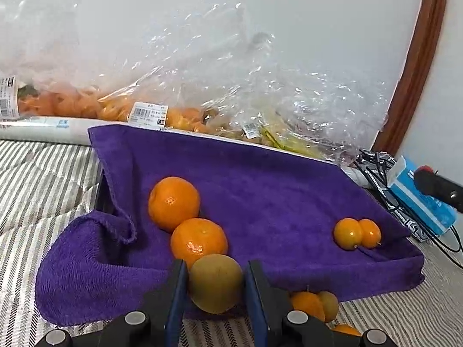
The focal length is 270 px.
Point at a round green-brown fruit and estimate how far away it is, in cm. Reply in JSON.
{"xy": [216, 283], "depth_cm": 11.1}
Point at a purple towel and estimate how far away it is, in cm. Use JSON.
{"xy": [262, 194], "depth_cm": 31.2}
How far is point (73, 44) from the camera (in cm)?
28.3
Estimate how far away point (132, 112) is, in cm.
35.7
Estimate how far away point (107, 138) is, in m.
0.25
